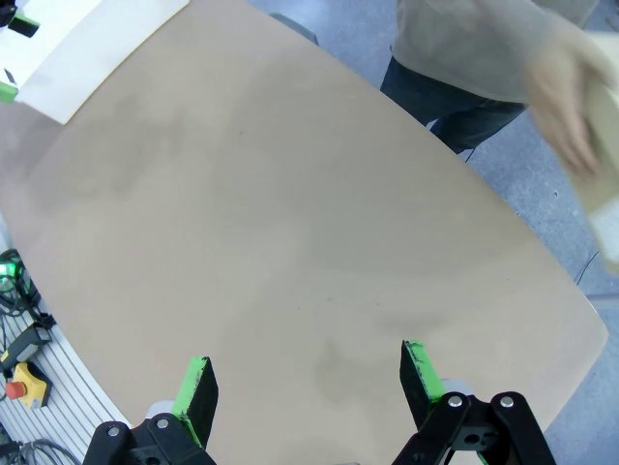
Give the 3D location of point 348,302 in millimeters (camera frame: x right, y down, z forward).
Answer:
(49, 72, 427)

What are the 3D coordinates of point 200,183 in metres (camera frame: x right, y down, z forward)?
(-0.148, -0.083, 0.463)

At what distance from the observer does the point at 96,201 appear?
0.475 metres

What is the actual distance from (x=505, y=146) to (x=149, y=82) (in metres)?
1.406

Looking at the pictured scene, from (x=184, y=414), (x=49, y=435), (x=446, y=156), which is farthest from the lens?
(x=49, y=435)

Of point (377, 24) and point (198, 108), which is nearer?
point (198, 108)

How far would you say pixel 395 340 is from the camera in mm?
416

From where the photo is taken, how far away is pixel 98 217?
0.471 metres

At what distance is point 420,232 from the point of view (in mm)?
433

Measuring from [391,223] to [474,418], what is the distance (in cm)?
36.3

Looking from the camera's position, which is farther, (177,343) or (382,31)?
(382,31)

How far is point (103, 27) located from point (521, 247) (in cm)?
71.3

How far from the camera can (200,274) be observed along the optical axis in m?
0.445

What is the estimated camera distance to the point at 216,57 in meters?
0.494

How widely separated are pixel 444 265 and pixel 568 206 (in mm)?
1321

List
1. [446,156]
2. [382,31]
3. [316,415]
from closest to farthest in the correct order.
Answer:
[316,415], [446,156], [382,31]

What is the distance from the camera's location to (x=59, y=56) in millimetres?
389

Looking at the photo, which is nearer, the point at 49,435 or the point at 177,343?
the point at 177,343

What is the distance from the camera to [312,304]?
0.430 meters

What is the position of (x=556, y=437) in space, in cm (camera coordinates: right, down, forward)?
(110.2, 85.8, 111.3)

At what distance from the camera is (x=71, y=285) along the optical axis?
18.14 inches

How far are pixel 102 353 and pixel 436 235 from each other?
0.500 m

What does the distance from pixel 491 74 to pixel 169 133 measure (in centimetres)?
51.1
